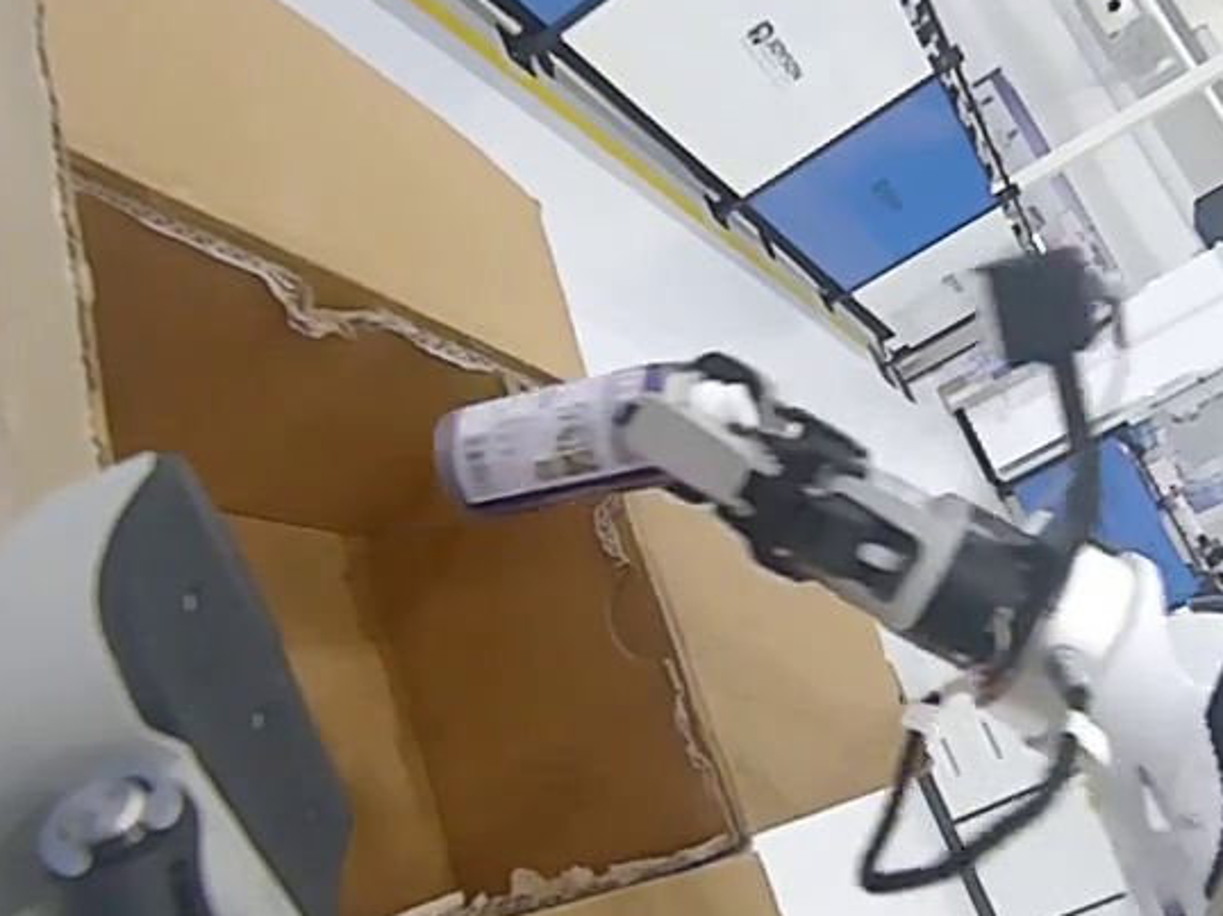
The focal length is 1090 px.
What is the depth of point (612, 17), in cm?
315.4
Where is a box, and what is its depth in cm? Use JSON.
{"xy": [189, 232], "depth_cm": 34.4}
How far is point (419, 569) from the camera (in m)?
0.564
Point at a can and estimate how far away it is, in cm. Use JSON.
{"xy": [533, 448], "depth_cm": 40.5}
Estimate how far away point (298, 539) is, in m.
0.540
